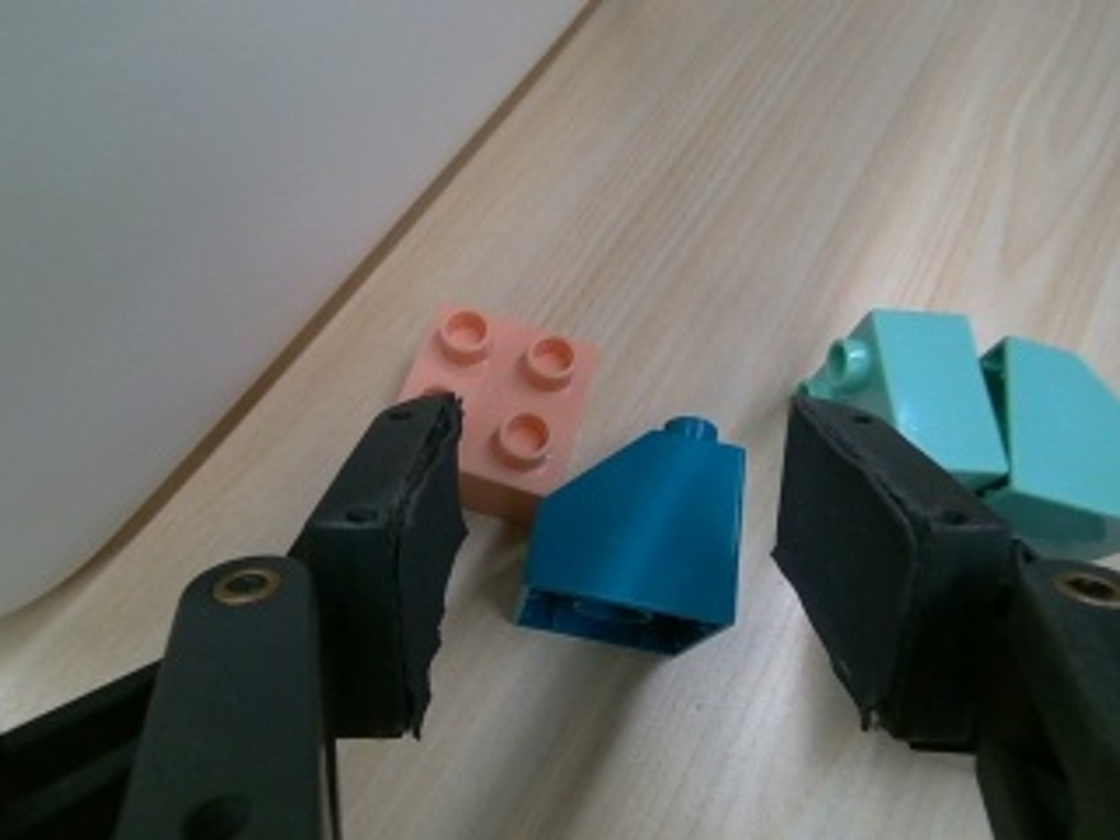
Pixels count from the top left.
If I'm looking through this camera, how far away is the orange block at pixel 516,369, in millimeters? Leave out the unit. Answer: 138
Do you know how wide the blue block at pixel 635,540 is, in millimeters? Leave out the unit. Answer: 29
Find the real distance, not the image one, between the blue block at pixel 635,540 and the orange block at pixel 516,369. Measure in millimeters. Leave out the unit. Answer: 41
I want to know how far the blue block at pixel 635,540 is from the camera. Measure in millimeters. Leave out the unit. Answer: 114
